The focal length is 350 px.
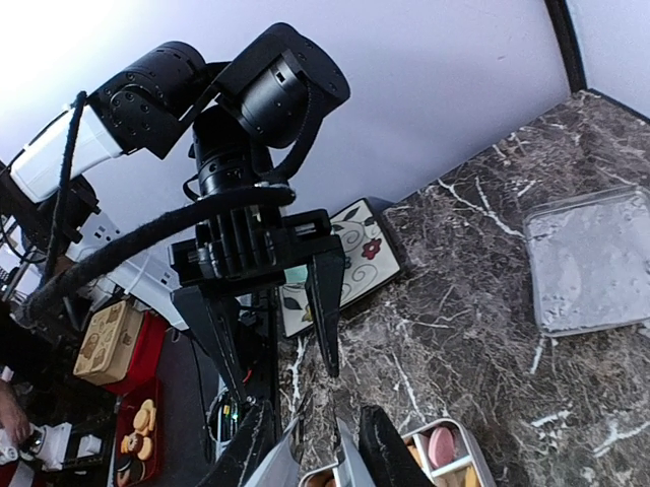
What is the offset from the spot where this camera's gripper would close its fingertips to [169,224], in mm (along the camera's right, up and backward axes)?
(-52, 59, -23)

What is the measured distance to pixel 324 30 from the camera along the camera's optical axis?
45.3cm

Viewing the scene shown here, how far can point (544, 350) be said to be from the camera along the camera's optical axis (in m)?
0.299

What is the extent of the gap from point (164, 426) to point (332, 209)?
0.535 meters

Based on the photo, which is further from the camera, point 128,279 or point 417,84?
point 417,84

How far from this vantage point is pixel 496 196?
465 mm

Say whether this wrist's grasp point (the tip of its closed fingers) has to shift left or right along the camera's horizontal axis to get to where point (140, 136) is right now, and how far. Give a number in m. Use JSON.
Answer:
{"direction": "left", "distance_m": 0.122}

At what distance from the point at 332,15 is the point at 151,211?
480 mm

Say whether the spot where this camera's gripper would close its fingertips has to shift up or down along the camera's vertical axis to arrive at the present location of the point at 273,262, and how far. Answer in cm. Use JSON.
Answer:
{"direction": "up", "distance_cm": 4.2}

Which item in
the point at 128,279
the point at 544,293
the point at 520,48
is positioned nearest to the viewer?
the point at 544,293

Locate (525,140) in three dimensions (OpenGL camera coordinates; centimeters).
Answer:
(35.1, 17.3, -49.2)

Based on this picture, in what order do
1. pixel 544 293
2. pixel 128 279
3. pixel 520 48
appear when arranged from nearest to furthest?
1. pixel 544 293
2. pixel 128 279
3. pixel 520 48

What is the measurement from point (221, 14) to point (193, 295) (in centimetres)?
43.7

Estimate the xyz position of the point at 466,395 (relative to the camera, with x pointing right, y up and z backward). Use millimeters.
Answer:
(161, -161, -324)

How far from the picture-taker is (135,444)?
53.7 cm

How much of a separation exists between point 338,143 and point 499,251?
31.4 cm

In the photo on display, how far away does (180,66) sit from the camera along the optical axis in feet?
0.692

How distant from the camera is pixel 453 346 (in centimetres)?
37.1

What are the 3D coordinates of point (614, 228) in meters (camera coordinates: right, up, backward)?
(0.362, 0.018, -0.312)

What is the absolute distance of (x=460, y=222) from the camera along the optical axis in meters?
0.479

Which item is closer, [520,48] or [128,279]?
[128,279]

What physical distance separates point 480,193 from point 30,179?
0.586 meters

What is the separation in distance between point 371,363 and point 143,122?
0.371 m

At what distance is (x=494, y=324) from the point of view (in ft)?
1.167

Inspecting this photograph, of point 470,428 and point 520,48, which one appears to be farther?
point 520,48

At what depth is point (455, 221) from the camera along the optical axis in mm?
485

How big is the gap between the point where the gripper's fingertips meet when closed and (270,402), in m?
0.417
